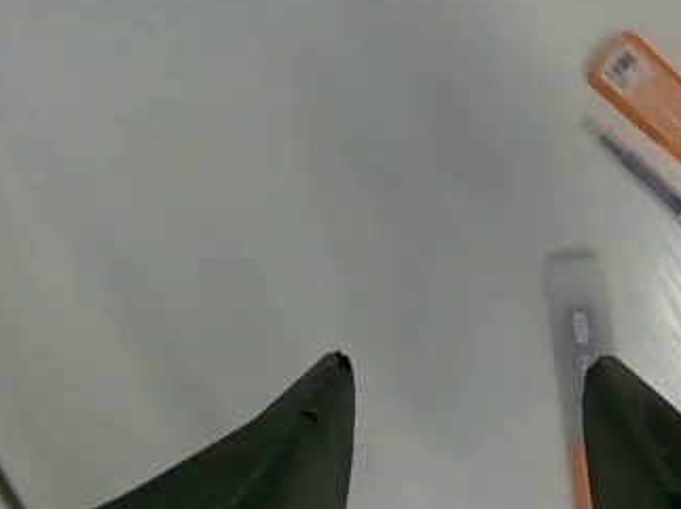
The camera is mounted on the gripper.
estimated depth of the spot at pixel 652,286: 32.8 centimetres.
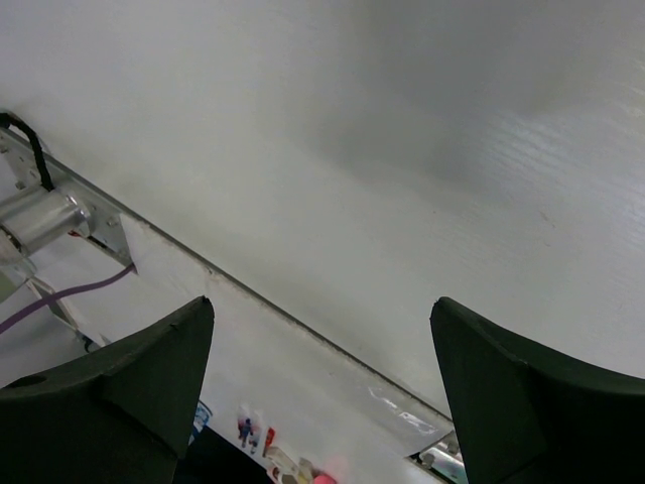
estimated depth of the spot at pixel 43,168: 43.8 centimetres.
